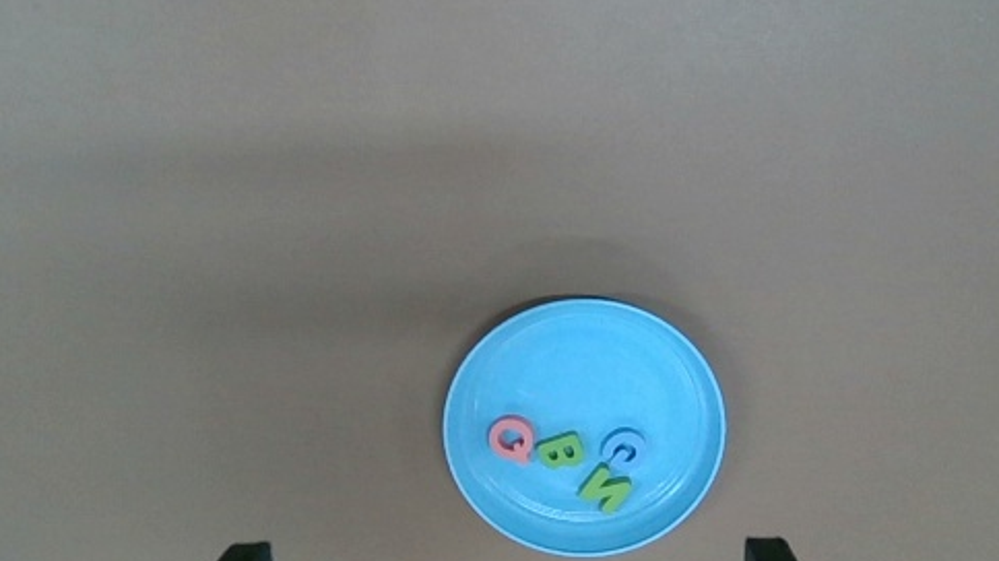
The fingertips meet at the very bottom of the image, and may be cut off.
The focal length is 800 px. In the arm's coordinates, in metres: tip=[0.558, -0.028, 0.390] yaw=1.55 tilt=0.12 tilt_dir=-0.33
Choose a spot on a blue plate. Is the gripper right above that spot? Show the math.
Blue plate: pixel (514, 500)
Spot straight below the gripper: (562, 216)
Gap right in the image ≈ -0.038 m
Gap up in the image ≈ -0.213 m
Image right, in the arm's axes = (cos(yaw), sin(yaw)) = (cos(1.55), sin(1.55)) = (0.021, 1.000)
Image up, in the arm's axes = (-sin(yaw), cos(yaw)) = (-1.000, 0.021)
Move = gap right × image right + gap up × image up = -0.038 × (0.021, 1.000) + (-0.213) × (-1.000, 0.021) = (0.212, -0.042) m
New position = tip + move = (0.558, -0.028) + (0.212, -0.042) = (0.770, -0.070) m
Distance to move = √(0.212² + (-0.042)²) = 0.216 m
Lined up (within 0.02 m)? 0.216 ≥ 0.02, so no
